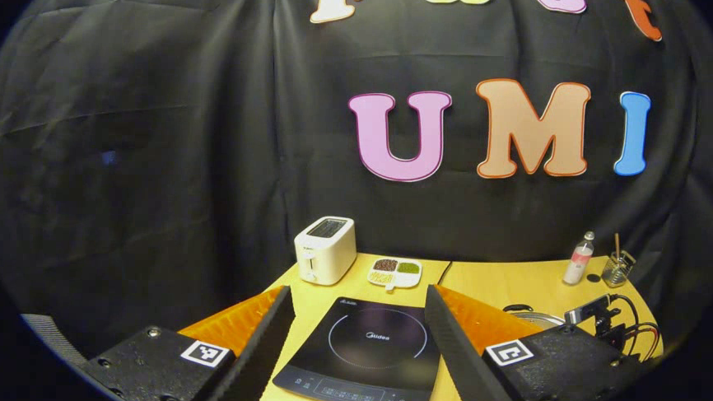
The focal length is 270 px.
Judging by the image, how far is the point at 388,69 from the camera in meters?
0.607

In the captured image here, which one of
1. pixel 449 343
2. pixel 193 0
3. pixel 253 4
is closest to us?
pixel 449 343

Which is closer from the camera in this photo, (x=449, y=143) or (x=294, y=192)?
(x=449, y=143)

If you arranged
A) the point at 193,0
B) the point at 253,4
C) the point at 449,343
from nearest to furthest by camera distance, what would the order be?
the point at 449,343, the point at 193,0, the point at 253,4

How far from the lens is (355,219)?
0.799 meters

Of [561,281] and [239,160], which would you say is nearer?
[561,281]

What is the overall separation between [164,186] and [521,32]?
3.297ft

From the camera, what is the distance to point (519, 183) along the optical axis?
0.596 meters

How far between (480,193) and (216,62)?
0.838 metres

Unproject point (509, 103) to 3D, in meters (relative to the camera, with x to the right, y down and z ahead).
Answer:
(0.380, -0.261, 0.529)

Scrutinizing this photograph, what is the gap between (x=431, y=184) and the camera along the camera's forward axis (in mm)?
683

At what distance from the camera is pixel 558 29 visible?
1.268ft

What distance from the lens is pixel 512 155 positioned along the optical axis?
0.576m

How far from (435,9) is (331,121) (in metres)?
0.473

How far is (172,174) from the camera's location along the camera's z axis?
0.536 metres

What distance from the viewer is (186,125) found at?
21.40 inches

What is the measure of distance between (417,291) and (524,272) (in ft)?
1.061

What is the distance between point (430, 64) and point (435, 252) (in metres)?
0.598

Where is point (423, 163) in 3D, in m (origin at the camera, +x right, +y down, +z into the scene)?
(0.177, -0.108, 0.669)

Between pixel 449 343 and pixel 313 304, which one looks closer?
pixel 449 343

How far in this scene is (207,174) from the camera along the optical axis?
0.628 metres

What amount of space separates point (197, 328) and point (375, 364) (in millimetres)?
387

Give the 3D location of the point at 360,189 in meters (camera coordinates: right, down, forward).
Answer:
(0.011, -0.035, 0.759)
